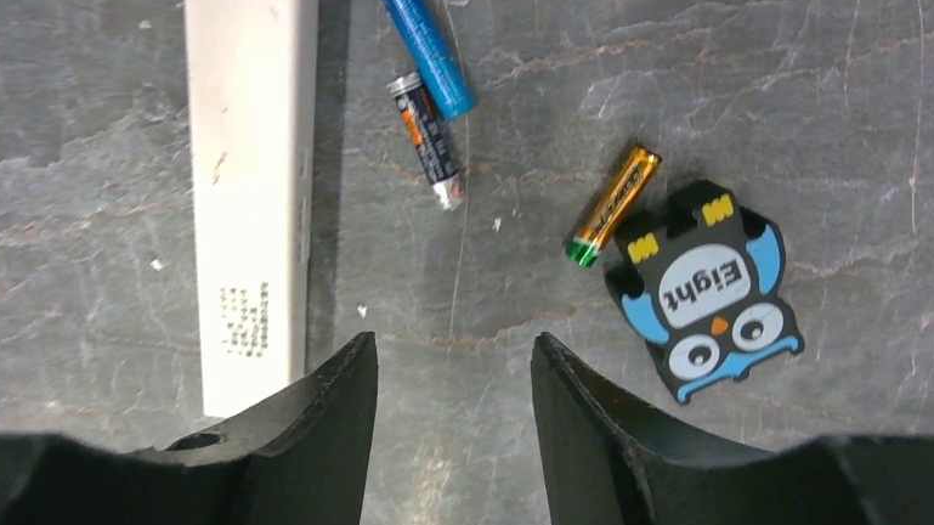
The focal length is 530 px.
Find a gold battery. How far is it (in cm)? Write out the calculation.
Position in the image: (643, 162)
Opposite edges: (576, 261), (650, 151)
Apparent size = √((650 − 576)² + (261 − 151)²) = 133 px
Real size ≈ 4.1 cm
Distance = focal length × real size / apparent size = 530 × 4.1 / 133 = 16.3 cm
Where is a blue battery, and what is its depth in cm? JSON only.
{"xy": [411, 16], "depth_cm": 14.5}
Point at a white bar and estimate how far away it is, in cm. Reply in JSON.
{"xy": [249, 24], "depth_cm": 13.1}
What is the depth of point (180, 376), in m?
0.197
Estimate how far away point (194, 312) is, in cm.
18.7
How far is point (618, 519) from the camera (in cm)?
6.8
